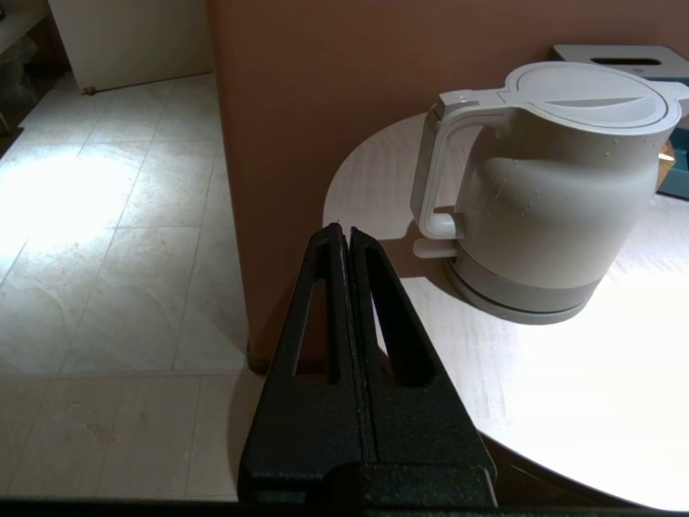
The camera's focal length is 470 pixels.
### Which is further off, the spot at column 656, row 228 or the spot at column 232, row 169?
The spot at column 232, row 169 sits farther back.

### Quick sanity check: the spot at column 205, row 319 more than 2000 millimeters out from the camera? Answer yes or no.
No

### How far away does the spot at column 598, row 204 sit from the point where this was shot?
The depth is 348 millimeters.

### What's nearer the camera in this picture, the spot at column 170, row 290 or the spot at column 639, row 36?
I'd say the spot at column 639, row 36.

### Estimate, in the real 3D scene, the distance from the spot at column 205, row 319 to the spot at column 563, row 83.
The distance is about 1143 millimeters.

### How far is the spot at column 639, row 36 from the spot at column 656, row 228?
Estimated: 343 millimeters.

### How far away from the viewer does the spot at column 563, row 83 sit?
Somewhere near 368 millimeters.

